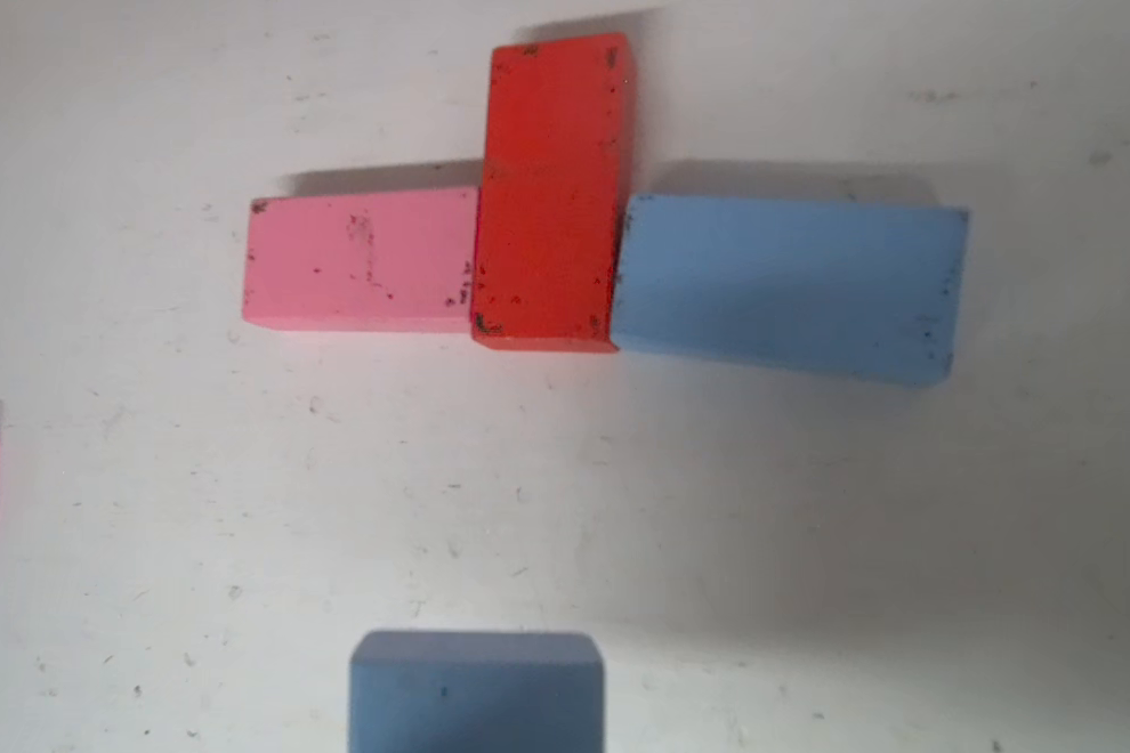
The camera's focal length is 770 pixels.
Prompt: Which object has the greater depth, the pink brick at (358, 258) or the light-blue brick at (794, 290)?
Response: the pink brick

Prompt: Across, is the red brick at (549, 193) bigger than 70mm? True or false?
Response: false

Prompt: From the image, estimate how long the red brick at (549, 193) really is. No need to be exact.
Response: 61mm

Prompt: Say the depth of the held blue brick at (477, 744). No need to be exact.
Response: 84mm

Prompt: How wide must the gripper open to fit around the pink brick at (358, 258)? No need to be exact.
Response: 29mm

